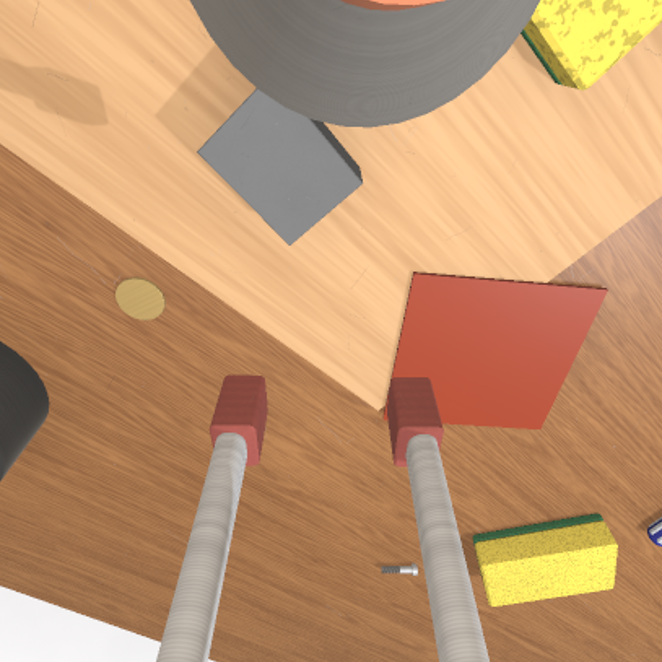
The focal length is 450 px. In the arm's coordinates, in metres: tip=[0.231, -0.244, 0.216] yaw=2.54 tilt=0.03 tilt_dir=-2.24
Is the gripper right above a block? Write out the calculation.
Block: at (282, 165)
Spot straight below the gripper: (329, 210)
Error right in the image: about -0.020 m
Error up in the image: about 0.027 m
Image right, in the arm's axes = (cos(yaw), sin(yaw)) = (cos(2.54), sin(2.54)) = (-0.824, 0.566)
Image up, in the arm's axes = (-sin(yaw), cos(yaw)) = (-0.566, -0.824)
Move = error right * image right + error up * image up = -0.020 * (-0.824, 0.566) + 0.027 * (-0.566, -0.824) = (0.001, -0.034) m
New position = tip + move = (0.231, -0.244) + (0.001, -0.034) = (0.232, -0.278) m
Length of the move = sqrt(0.001^2 + (-0.034)^2) = 0.034 m
Lined up (within 0.02 m)? 0.034 >= 0.02, so no
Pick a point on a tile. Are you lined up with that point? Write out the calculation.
Tile: at (493, 345)
Spot straight below the gripper: (329, 210)
Error right in the image: about 0.096 m
Error up in the image: about -0.077 m
Image right, in the arm's axes = (cos(yaw), sin(yaw)) = (cos(2.54), sin(2.54)) = (-0.824, 0.566)
Image up, in the arm's axes = (-sin(yaw), cos(yaw)) = (-0.566, -0.824)
Move = error right * image right + error up * image up = 0.096 * (-0.824, 0.566) + (-0.077) * (-0.566, -0.824) = (-0.036, 0.118) m
New position = tip + move = (0.231, -0.244) + (-0.036, 0.118) = (0.195, -0.126) m
Length of the move = sqrt((-0.036)^2 + 0.118^2) = 0.123 m
Lined up (within 0.02 m)? 0.123 >= 0.02, so no
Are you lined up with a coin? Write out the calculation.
Coin: at (140, 298)
Spot straight below the gripper: (329, 210)
Error right in the image: about -0.102 m
Error up in the image: about -0.051 m
Image right, in the arm's axes = (cos(yaw), sin(yaw)) = (cos(2.54), sin(2.54)) = (-0.824, 0.566)
Image up, in the arm's axes = (-sin(yaw), cos(yaw)) = (-0.566, -0.824)
Move = error right * image right + error up * image up = -0.102 * (-0.824, 0.566) + (-0.051) * (-0.566, -0.824) = (0.113, -0.016) m
New position = tip + move = (0.231, -0.244) + (0.113, -0.016) = (0.344, -0.260) m
Length of the move = sqrt(0.113^2 + (-0.016)^2) = 0.114 m
Lined up (within 0.02 m)? 0.114 >= 0.02, so no
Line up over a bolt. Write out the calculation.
Bolt: at (400, 570)
Spot straight below the gripper: (329, 210)
Error right in the image: about 0.065 m
Error up in the image: about -0.316 m
Image right, in the arm's axes = (cos(yaw), sin(yaw)) = (cos(2.54), sin(2.54)) = (-0.824, 0.566)
Image up, in the arm's axes = (-sin(yaw), cos(yaw)) = (-0.566, -0.824)
Move = error right * image right + error up * image up = 0.065 * (-0.824, 0.566) + (-0.316) * (-0.566, -0.824) = (0.125, 0.297) m
New position = tip + move = (0.231, -0.244) + (0.125, 0.297) = (0.356, 0.053) m
Length of the move = sqrt(0.125^2 + 0.297^2) = 0.322 m
Lined up already (within 0.02 m)? 0.322 >= 0.02, so no
